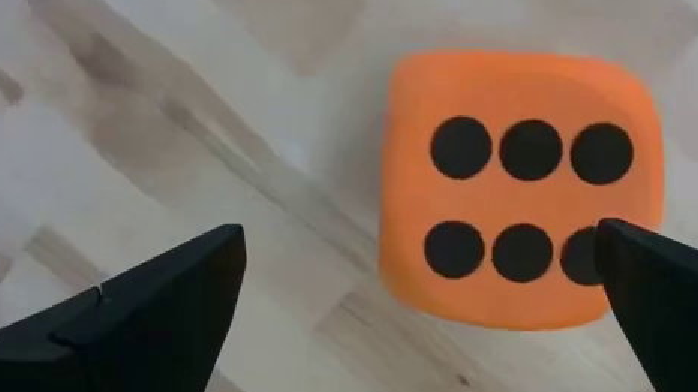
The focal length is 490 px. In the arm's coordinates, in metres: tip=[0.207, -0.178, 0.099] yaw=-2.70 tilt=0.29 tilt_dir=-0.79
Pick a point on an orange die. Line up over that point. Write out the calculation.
Orange die: at (526, 156)
Where the gripper would land: (432, 224)
Error right in the image ≈ 0.024 m
Error up in the image ≈ 0.018 m
Image right, in the arm's axes = (cos(yaw), sin(yaw)) = (cos(-2.70), sin(-2.70)) = (-0.904, -0.427)
Image up, in the arm's axes = (-sin(yaw), cos(yaw)) = (0.427, -0.904)
Move = error right × image right + error up × image up = 0.024 × (-0.904, -0.427) + 0.018 × (0.427, -0.904) = (-0.014, -0.027) m
Goal = tip + move = (0.207, -0.178) + (-0.014, -0.027) = (0.193, -0.205) m
Distance to move = √((-0.014)² + (-0.027)²) = 0.030 m
Lined up before the move (within 0.02 m)? 0.030 ≥ 0.02, so no
